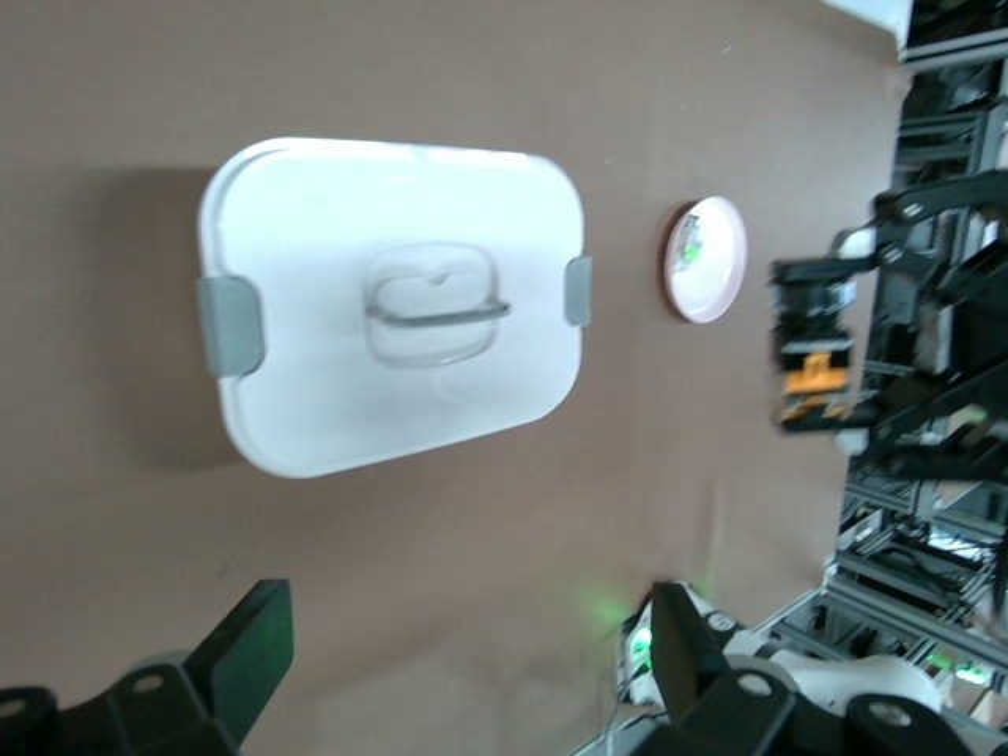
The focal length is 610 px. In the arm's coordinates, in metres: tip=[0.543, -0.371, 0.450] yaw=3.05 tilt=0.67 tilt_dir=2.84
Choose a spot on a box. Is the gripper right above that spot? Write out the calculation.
Box: pixel (394, 410)
Where the gripper would land: (171, 373)
Offset right in the picture ≈ 0.131 m
Offset up in the picture ≈ -0.025 m
Picture right, in the arm's axes = (cos(yaw), sin(yaw)) = (cos(3.05), sin(3.05)) = (-0.996, 0.091)
Picture up, in the arm's axes = (-sin(yaw), cos(yaw)) = (-0.091, -0.996)
Move = offset right × picture right + offset up × picture up = 0.131 × (-0.996, 0.091) + (-0.025) × (-0.091, -0.996) = (-0.128, 0.037) m
Target = tip + move = (0.543, -0.371) + (-0.128, 0.037) = (0.415, -0.334) m
Length of the move = √((-0.128)² + 0.037²) = 0.133 m
Lined up (within 0.02 m)? 0.133 ≥ 0.02, so no
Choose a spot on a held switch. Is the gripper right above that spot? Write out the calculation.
Held switch: pixel (815, 378)
Where the gripper would land: (171, 373)
Offset right in the picture ≈ 0.278 m
Offset up in the picture ≈ 0.019 m
Picture right, in the arm's axes = (cos(yaw), sin(yaw)) = (cos(3.05), sin(3.05)) = (-0.996, 0.091)
Picture up, in the arm's axes = (-sin(yaw), cos(yaw)) = (-0.091, -0.996)
Move = offset right × picture right + offset up × picture up = 0.278 × (-0.996, 0.091) + 0.019 × (-0.091, -0.996) = (-0.279, 0.006) m
Target = tip + move = (0.543, -0.371) + (-0.279, 0.006) = (0.264, -0.365) m
Length of the move = √((-0.279)² + 0.006²) = 0.279 m
Lined up (within 0.02 m)? 0.279 ≥ 0.02, so no
